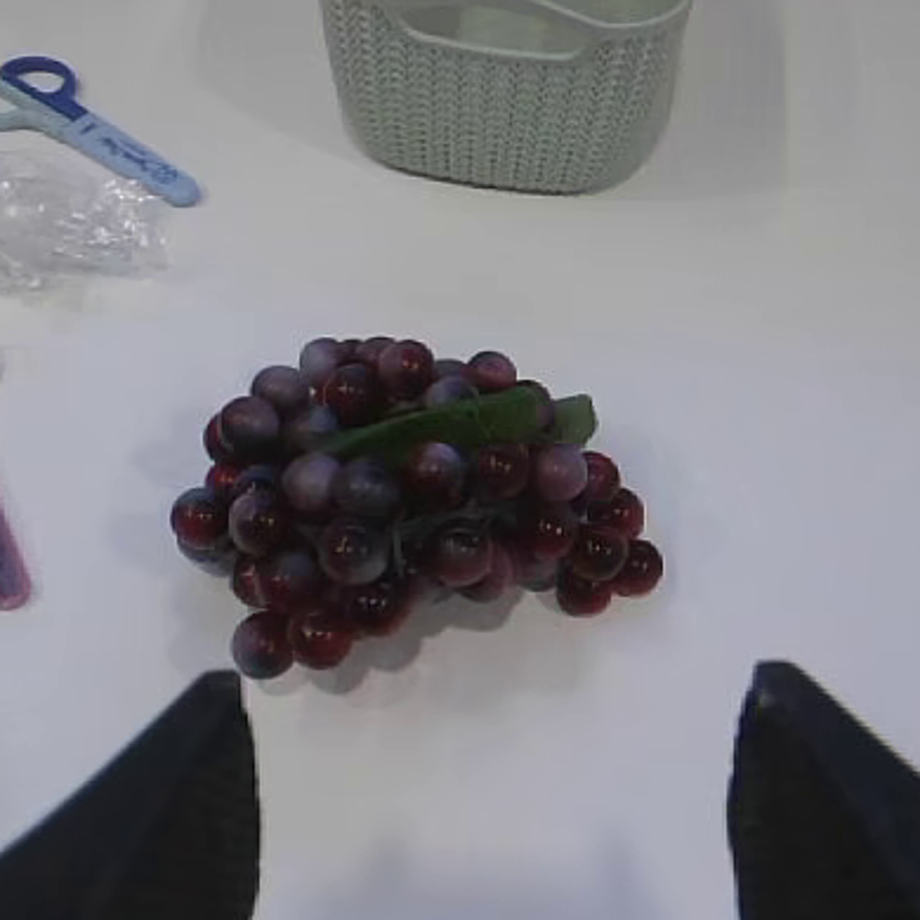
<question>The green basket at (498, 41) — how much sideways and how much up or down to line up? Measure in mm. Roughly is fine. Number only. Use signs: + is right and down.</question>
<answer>(10, -33)</answer>
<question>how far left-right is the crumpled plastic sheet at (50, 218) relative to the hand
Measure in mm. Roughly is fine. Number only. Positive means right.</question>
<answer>-172</answer>
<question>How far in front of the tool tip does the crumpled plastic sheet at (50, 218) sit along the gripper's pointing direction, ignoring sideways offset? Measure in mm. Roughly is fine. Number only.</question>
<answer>374</answer>
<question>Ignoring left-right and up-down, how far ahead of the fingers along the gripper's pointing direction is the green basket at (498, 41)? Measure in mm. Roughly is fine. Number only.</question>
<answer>380</answer>
